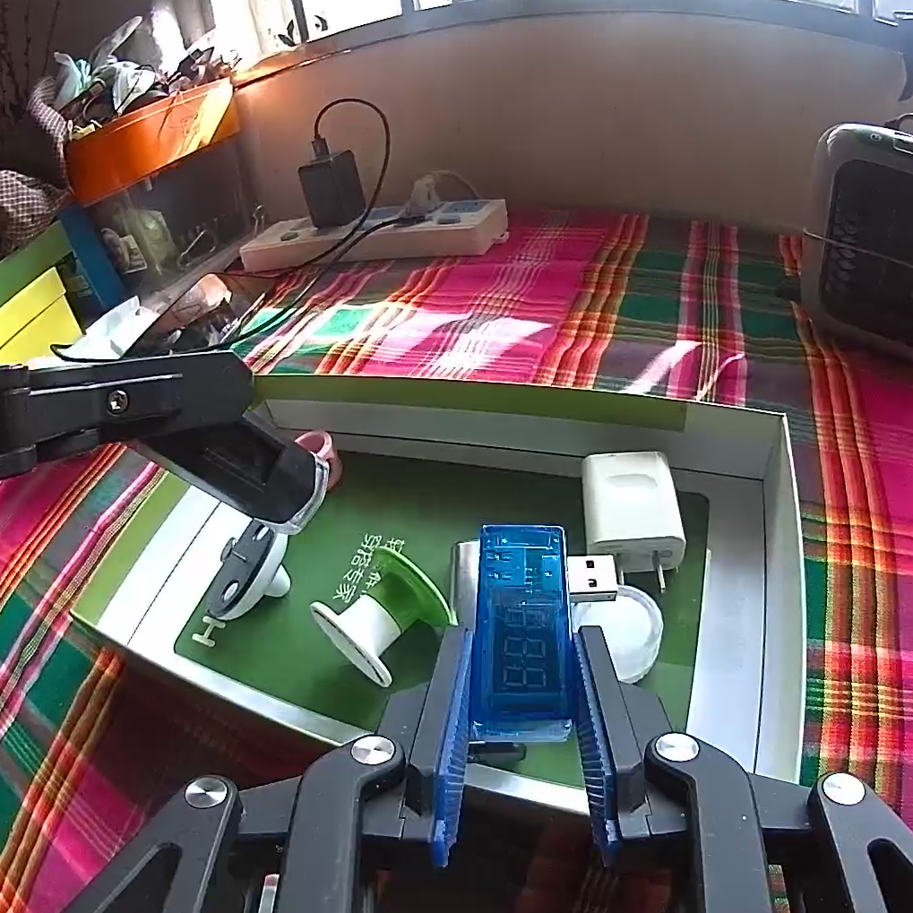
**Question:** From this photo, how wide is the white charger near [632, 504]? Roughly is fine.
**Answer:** The white charger near [632, 504] is roughly 32 millimetres across.

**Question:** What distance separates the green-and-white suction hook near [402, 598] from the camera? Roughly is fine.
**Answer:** The green-and-white suction hook near [402, 598] is at a depth of 164 millimetres.

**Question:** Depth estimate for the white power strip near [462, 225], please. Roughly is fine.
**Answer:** From the viewpoint of this photo, the white power strip near [462, 225] is 388 millimetres away.

